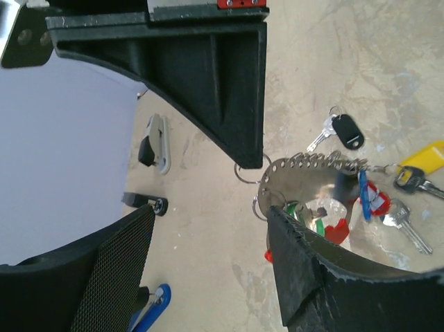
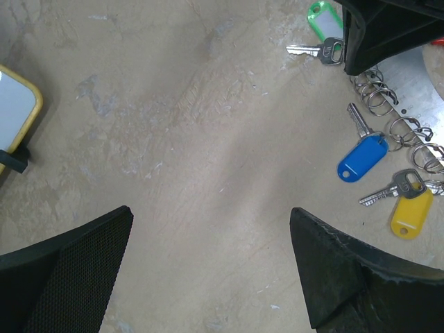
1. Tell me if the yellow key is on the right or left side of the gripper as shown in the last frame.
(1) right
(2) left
(1)
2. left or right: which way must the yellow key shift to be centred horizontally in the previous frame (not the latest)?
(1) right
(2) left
(2)
